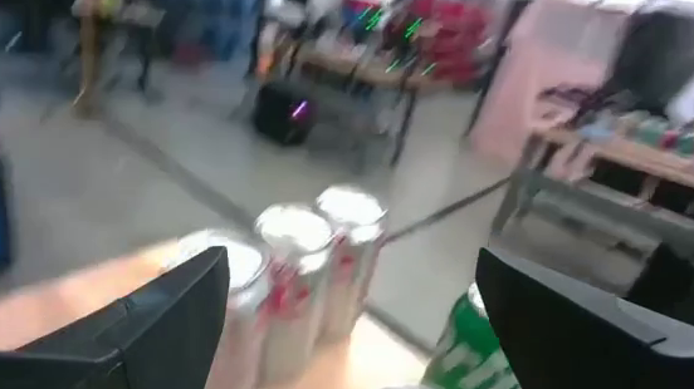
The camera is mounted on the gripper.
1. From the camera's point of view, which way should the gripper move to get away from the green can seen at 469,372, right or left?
Left
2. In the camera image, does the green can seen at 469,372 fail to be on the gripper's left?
Yes
